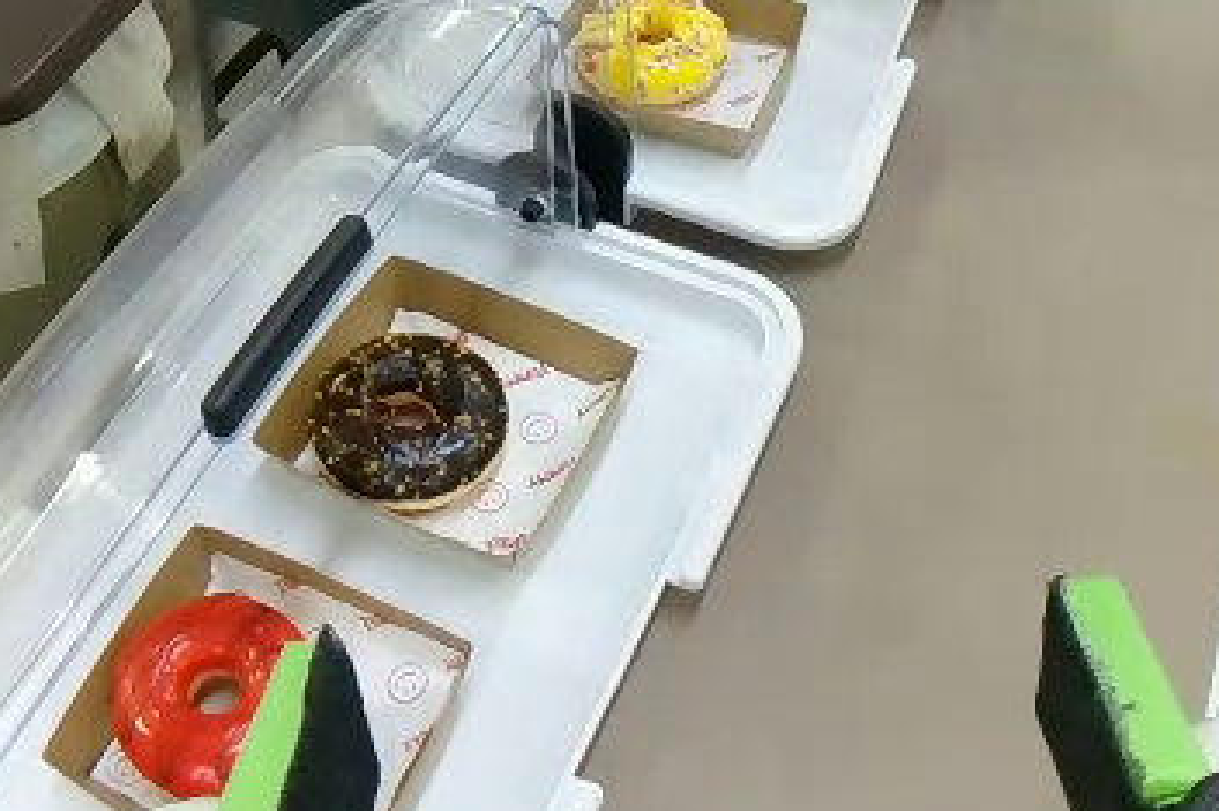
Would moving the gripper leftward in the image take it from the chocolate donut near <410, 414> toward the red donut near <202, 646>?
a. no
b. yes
b
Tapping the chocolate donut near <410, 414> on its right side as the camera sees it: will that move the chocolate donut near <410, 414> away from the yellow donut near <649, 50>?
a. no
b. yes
b
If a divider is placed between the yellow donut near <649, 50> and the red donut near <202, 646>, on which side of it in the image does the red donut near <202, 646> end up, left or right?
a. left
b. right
a
